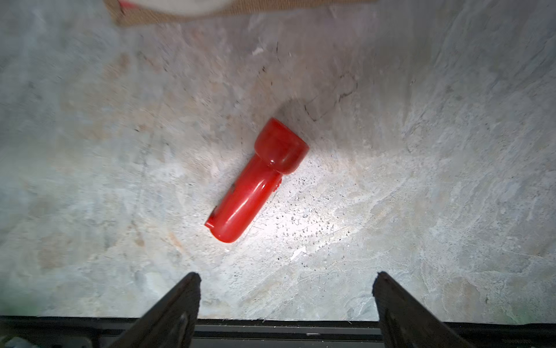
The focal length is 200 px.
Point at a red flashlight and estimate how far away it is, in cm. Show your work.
Location: (281, 149)
Edge pixels: (219, 239), (291, 130)
Apparent size = √((291 - 219)² + (239 - 130)²) = 131 px
Physical size ≈ 11.6 cm
Depth = focal length · physical size / apparent size = 200 · 11.6 / 131 = 17.7 cm
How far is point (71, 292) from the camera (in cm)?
23.6
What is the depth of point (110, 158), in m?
0.209
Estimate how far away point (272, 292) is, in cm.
23.3
